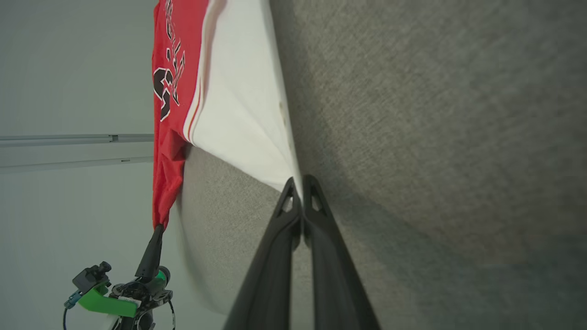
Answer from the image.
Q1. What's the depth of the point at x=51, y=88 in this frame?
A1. 68.7cm.

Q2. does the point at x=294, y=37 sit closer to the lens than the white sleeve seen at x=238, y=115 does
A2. Yep.

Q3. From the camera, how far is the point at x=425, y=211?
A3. 7.3cm.

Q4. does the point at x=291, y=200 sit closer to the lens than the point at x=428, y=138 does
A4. Nope.

